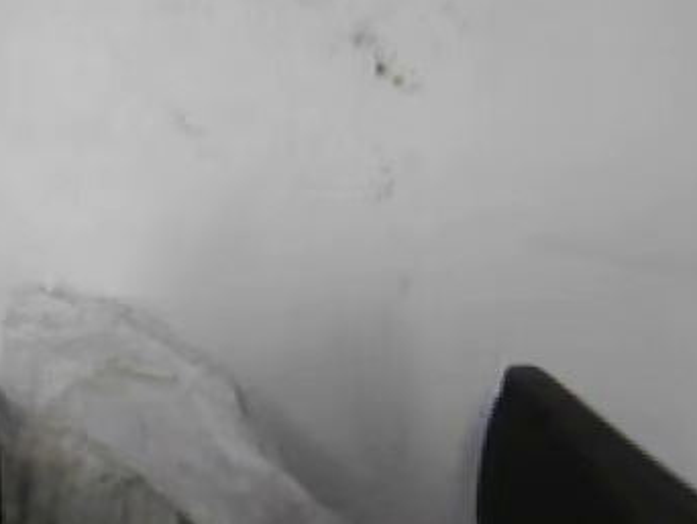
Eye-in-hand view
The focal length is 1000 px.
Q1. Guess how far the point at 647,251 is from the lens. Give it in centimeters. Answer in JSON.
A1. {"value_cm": 13.6}

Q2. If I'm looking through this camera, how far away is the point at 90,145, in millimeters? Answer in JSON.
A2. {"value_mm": 125}

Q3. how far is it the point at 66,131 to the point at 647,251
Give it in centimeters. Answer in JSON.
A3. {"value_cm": 7.7}

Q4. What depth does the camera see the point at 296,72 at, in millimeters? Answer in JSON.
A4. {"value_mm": 129}

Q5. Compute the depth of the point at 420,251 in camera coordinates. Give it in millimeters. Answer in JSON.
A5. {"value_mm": 131}

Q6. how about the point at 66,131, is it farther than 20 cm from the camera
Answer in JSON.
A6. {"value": false}

